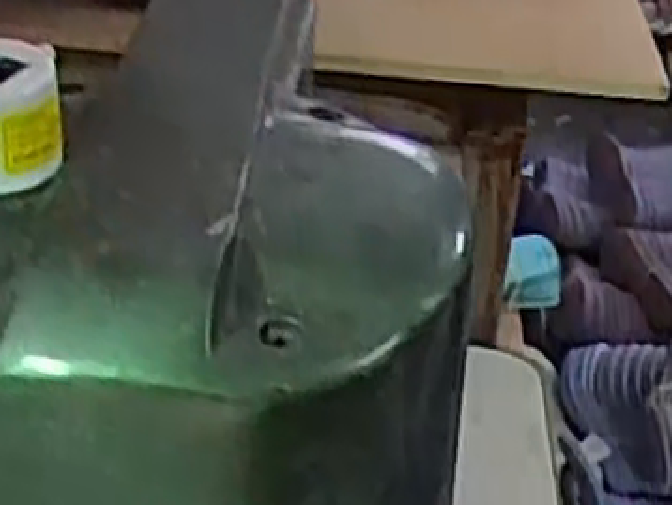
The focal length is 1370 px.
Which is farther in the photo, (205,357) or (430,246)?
(430,246)

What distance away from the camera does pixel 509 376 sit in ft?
2.901

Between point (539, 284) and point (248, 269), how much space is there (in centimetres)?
100.7

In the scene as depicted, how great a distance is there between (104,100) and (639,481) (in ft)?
4.190

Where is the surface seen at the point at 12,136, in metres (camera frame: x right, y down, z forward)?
(-0.093, -0.033, 0.402)

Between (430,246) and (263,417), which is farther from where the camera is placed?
(430,246)

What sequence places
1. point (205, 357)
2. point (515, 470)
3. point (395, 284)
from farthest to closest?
point (515, 470) → point (395, 284) → point (205, 357)

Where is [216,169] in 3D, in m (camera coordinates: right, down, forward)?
(-0.036, -0.025, 0.422)

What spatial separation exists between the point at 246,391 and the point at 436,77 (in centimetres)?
51.1

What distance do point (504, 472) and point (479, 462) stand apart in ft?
0.054

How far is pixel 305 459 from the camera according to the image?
389 mm

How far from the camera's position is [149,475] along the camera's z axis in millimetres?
381

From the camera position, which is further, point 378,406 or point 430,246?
point 430,246

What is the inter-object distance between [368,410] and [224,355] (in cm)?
4.9

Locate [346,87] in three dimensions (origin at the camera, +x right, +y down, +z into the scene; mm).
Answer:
(7, -102, 855)

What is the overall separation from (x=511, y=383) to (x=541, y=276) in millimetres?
499

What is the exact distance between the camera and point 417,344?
401mm

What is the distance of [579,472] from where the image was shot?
1575mm

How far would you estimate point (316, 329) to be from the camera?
0.388 m

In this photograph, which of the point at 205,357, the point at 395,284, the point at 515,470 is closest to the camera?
the point at 205,357

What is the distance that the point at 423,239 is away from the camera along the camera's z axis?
44.8 cm

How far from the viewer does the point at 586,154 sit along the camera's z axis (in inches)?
85.65

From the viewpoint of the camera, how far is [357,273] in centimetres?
40.3
